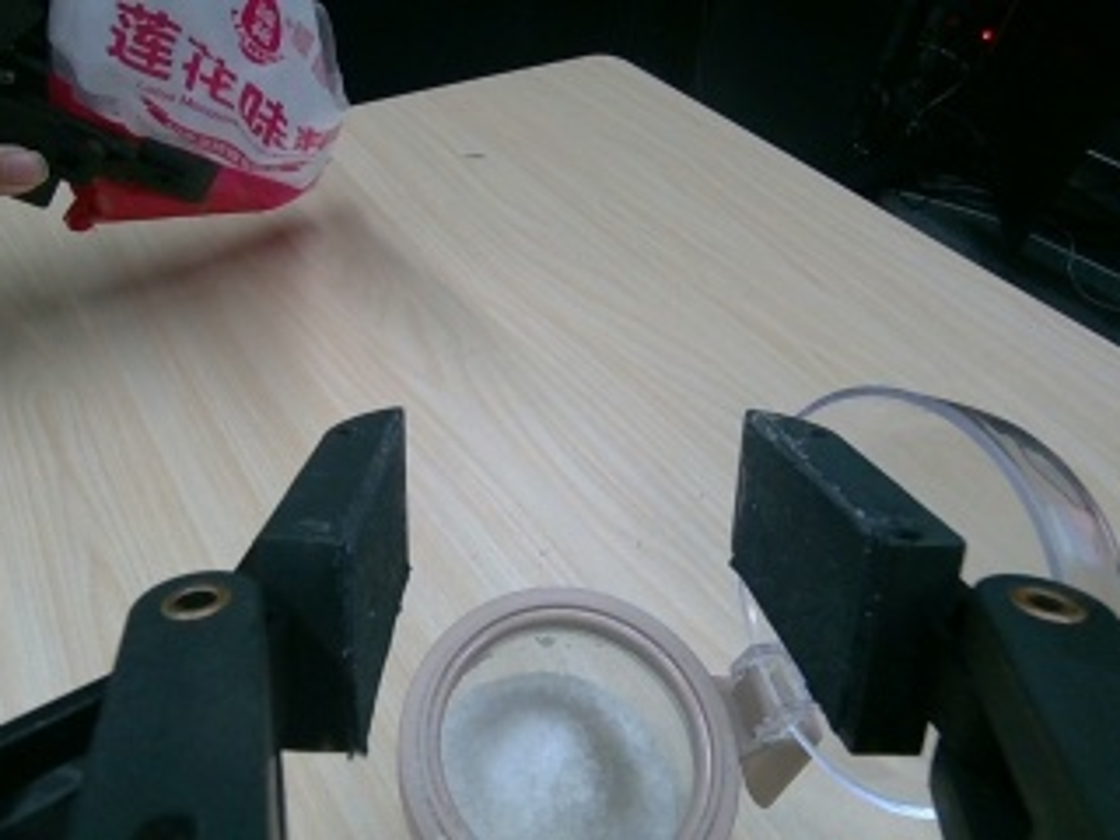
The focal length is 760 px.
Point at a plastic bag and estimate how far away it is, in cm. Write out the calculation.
Pixel: (208, 78)
Endpoints: (77, 114), (342, 85)
Size in the image = √((342 - 77)² + (114 - 85)²) = 267 px
Real size ≈ 12.0 cm
Depth = focal length × real size / size in the image = 760 × 12.0 / 267 = 34.2 cm
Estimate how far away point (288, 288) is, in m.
0.427
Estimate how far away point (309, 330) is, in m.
0.404
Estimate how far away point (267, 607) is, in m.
0.070
